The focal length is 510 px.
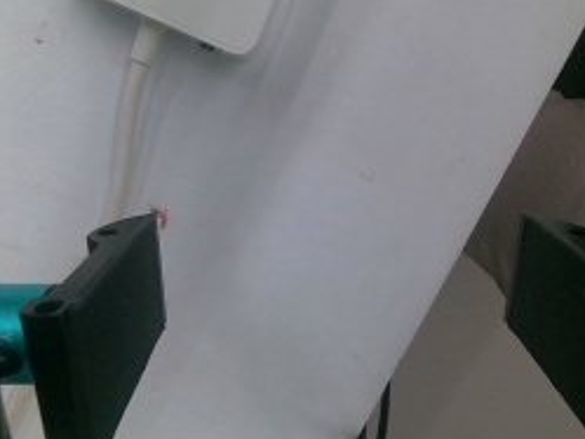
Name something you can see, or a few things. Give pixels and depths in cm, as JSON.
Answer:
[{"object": "power strip", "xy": [182, 1], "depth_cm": 19.5}]

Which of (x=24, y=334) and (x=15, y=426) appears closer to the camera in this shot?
(x=24, y=334)

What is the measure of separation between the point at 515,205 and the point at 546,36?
0.18 meters

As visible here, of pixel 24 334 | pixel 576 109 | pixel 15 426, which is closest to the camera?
pixel 24 334

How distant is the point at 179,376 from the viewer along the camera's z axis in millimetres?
264

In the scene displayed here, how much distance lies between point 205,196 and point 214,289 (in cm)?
4.8

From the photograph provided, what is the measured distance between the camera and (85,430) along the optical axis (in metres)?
0.07

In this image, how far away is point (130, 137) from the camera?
8.81 inches

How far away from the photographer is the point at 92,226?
0.24m

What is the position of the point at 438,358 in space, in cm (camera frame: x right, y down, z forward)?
(28.2, 26.9, 97.7)

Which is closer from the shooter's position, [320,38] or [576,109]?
[320,38]

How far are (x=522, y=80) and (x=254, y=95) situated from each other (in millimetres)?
123

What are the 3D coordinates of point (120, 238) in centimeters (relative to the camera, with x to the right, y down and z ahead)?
(-3.2, 0.4, 9.4)

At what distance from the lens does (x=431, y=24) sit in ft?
0.75

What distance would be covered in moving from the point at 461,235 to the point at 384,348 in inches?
2.78

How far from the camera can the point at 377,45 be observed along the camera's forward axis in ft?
0.76

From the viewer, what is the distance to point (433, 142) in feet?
0.79

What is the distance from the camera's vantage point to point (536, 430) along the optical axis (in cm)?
102.8
